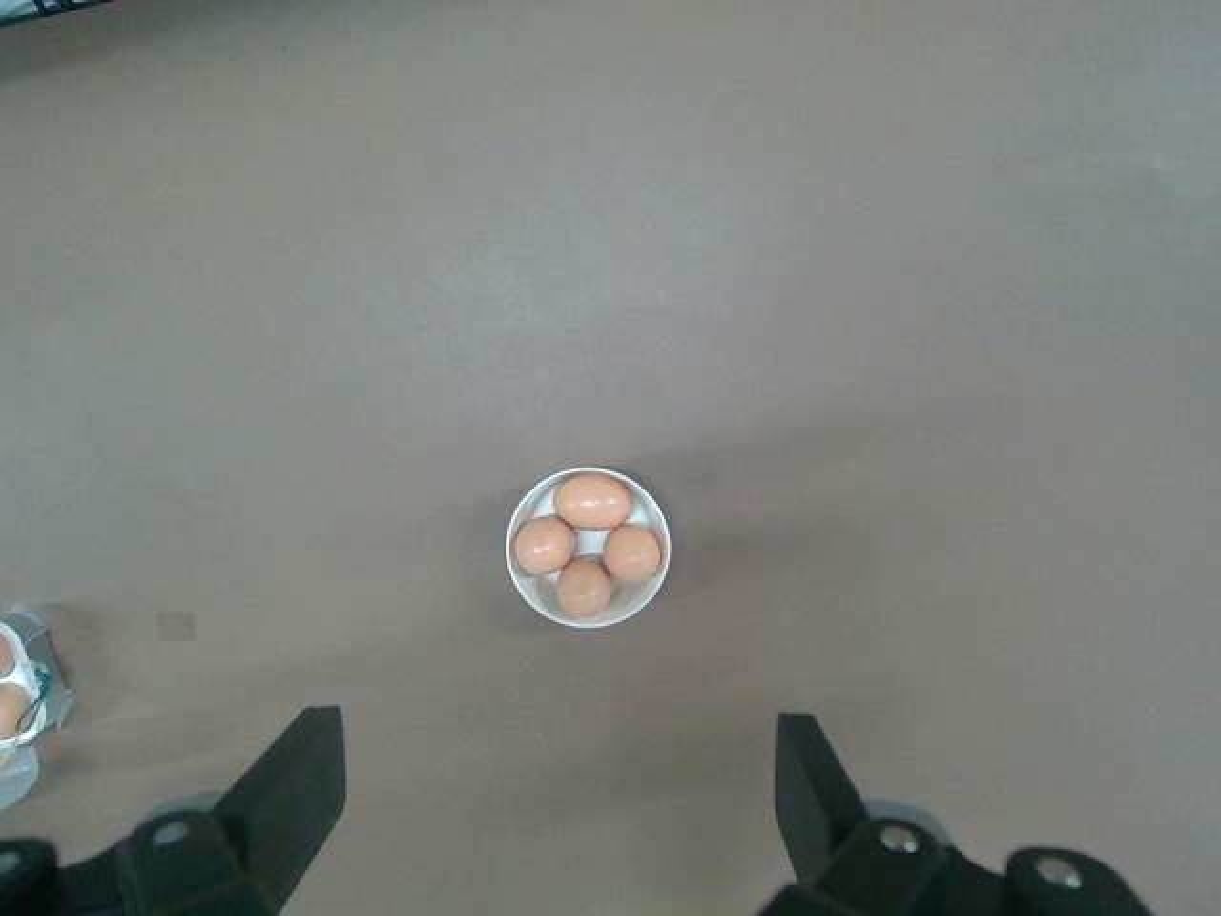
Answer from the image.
(1) Depth of the top egg at [592, 500] from the viewer?
A) 0.32 m
B) 0.54 m
C) 0.19 m
D) 0.11 m
Solution: B
(2) Depth of the orange-brown egg at [582, 590] from the viewer?
A) 0.54 m
B) 1.16 m
C) 0.25 m
Solution: A
(3) Depth of the white bowl at [630, 600] from the viewer?
A) 0.35 m
B) 0.23 m
C) 0.15 m
D) 0.55 m
Solution: D
(4) 0.02 m: is the orange-brown egg at [582, 590] wider than that?
A) Yes
B) No
Solution: A
